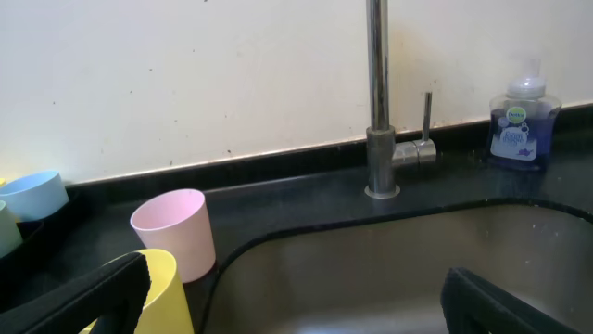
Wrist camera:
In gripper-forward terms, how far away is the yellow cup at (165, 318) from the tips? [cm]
6.4 cm

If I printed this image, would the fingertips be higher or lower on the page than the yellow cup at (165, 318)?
higher

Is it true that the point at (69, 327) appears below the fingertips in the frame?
yes

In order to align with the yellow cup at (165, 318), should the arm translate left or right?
left

